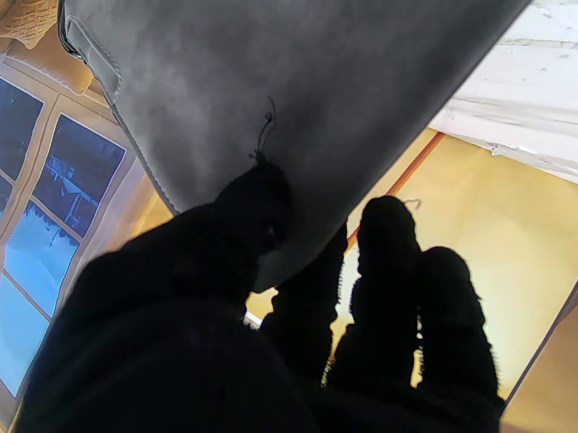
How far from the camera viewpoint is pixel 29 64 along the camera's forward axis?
76.6 centimetres

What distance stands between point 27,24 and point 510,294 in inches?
47.86

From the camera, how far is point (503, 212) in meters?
0.49

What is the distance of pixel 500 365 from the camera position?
466 millimetres

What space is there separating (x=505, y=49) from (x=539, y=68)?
31mm

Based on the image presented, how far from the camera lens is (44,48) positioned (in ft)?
2.50

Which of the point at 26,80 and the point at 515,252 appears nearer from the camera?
the point at 515,252

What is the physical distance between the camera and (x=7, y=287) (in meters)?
0.73

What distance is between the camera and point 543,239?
477 mm

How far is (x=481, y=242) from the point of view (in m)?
0.49

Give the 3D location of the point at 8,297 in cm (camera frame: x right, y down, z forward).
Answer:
(-67.3, 19.6, 73.1)

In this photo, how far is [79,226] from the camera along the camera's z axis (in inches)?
26.57

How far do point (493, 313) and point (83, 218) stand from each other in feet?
2.50

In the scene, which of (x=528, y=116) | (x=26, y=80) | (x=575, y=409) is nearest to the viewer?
(x=528, y=116)

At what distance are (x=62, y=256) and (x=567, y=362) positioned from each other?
0.90 metres

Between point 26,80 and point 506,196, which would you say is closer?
point 506,196

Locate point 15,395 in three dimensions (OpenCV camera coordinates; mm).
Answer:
(-629, 412, 696)
